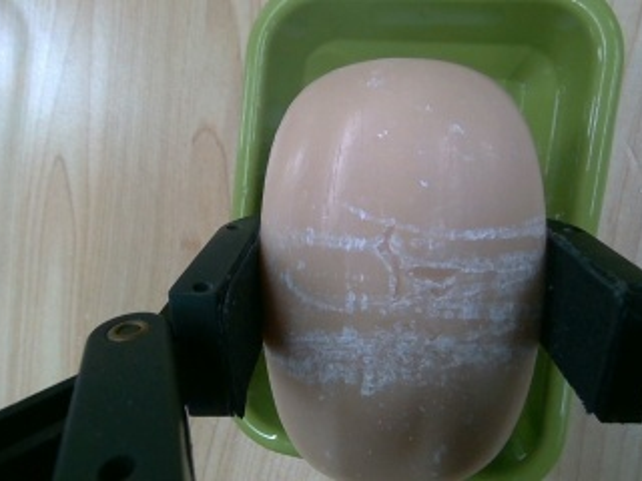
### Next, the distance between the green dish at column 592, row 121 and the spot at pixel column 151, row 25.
roughly 15.0 centimeters

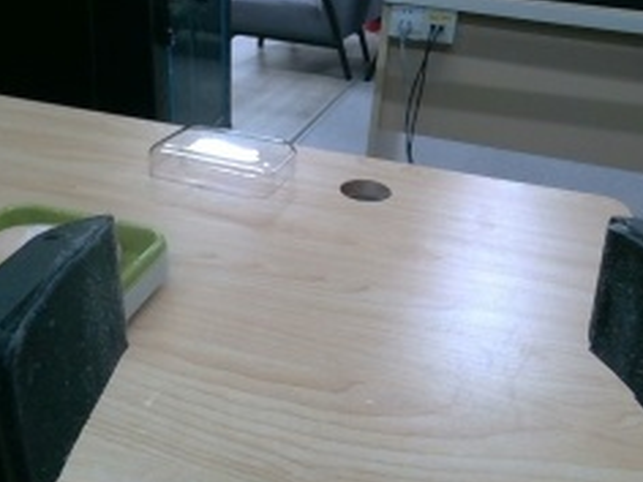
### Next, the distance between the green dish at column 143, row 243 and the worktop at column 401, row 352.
roughly 18.7 centimeters

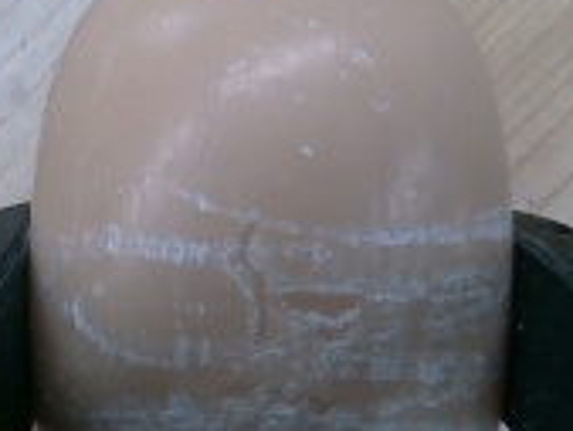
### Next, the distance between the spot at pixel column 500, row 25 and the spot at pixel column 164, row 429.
roughly 8.9 centimeters

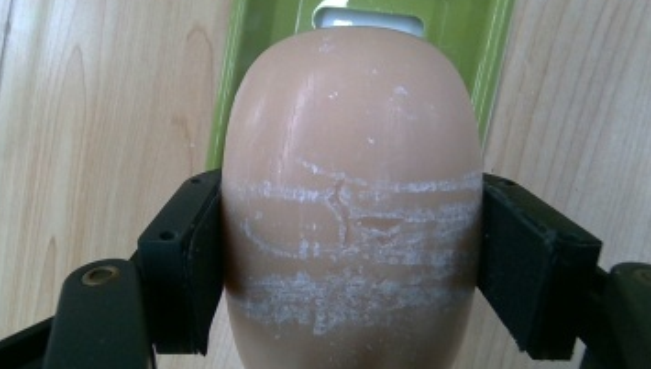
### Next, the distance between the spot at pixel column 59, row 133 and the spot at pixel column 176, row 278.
roughly 17.4 centimeters

